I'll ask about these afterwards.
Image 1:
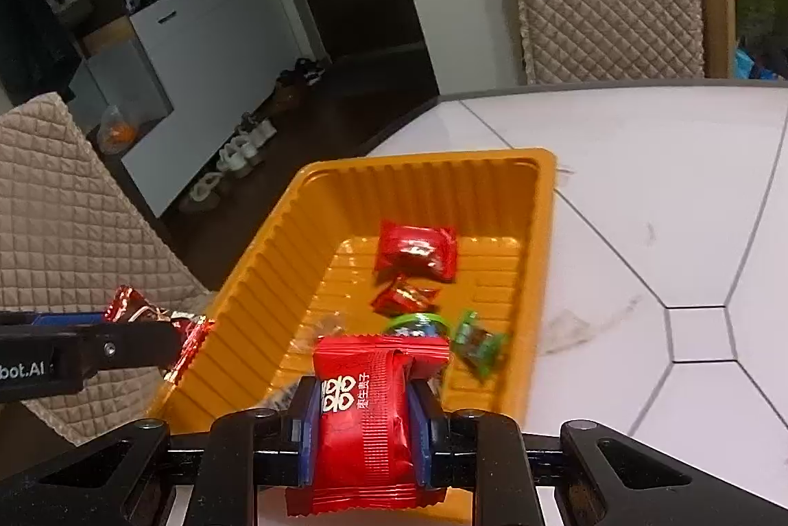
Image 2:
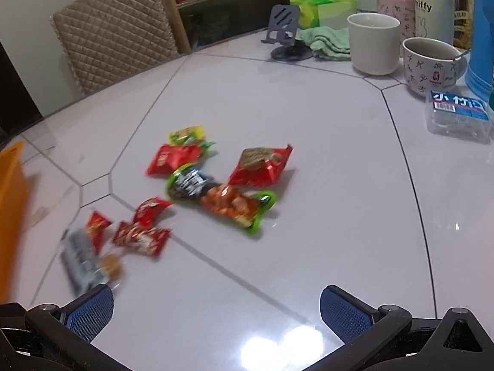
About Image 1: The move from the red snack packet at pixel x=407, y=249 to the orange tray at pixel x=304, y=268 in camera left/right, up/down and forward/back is 0.08 metres to the left, 0.01 metres down and 0.03 metres forward.
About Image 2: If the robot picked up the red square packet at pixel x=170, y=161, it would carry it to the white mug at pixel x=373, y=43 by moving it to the right in the frame.
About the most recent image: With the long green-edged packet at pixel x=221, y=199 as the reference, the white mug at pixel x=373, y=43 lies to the right in the picture.
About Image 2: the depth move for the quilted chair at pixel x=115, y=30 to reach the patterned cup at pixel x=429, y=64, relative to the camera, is closer
